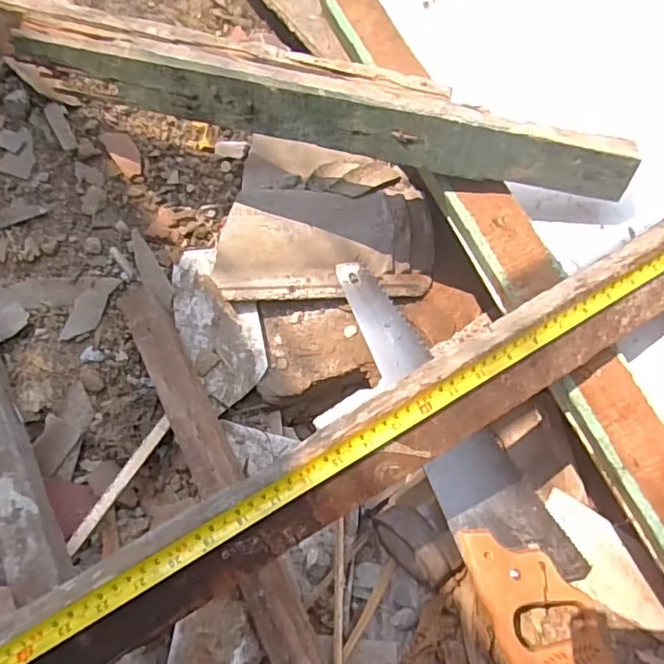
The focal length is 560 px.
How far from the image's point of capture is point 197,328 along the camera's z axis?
69.2cm

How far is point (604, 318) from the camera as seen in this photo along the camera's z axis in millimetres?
456

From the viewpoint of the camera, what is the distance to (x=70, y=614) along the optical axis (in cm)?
35.6

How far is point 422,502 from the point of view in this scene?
61.6 cm

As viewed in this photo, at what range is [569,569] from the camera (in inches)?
22.06

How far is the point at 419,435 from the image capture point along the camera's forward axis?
41.8 centimetres

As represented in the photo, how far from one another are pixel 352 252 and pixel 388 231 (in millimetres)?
53

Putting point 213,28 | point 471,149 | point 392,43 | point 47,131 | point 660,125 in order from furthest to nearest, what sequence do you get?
point 213,28, point 47,131, point 392,43, point 660,125, point 471,149

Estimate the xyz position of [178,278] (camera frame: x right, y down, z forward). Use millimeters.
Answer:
(-193, -67, 703)

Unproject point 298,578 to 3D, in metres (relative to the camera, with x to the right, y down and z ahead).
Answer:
(-0.038, 0.276, 0.628)

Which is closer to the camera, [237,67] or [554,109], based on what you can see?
[237,67]

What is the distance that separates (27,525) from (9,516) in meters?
0.019

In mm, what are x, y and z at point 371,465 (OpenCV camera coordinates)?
(29, 98, 409)

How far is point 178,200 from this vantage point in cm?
72.7

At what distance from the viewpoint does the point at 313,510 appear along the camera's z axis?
400mm

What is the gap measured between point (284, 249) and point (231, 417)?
219 mm

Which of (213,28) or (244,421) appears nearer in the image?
(244,421)

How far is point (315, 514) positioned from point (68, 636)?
17.3 centimetres

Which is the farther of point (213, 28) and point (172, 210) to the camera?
point (213, 28)

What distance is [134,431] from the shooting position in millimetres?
647

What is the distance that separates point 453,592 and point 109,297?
52.8 cm

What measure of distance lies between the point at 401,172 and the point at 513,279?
0.985 feet

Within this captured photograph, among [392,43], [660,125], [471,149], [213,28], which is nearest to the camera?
[471,149]
